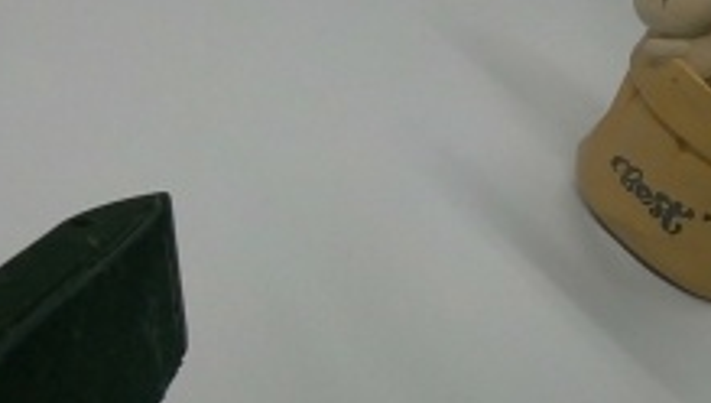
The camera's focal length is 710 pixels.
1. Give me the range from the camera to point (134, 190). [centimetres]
25.9
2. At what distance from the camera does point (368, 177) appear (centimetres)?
26.5
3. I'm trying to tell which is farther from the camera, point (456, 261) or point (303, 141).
point (303, 141)
